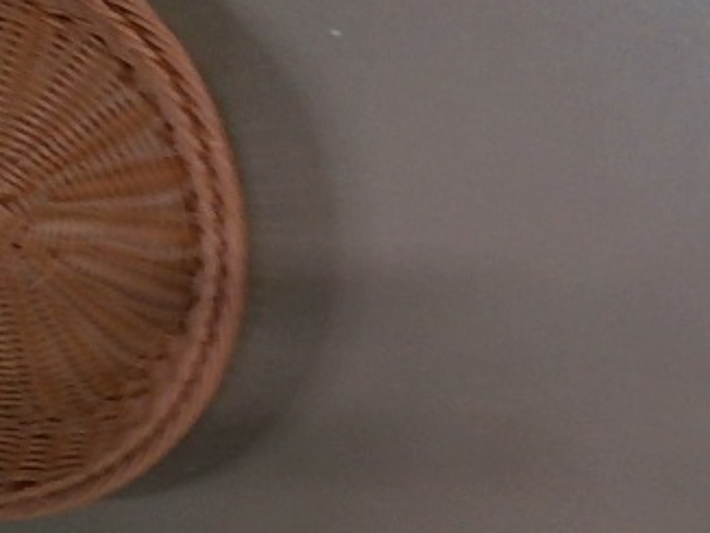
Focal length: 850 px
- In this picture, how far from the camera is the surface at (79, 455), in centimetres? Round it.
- Roughly 45 centimetres from the viewpoint.
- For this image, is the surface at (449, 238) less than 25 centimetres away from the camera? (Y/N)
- N
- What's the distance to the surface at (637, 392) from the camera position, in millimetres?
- It's about 426 millimetres away.
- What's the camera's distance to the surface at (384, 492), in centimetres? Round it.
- Roughly 46 centimetres.
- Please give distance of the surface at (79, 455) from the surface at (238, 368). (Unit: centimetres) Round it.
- It comes to 9 centimetres.
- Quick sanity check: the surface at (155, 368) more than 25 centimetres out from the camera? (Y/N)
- Y
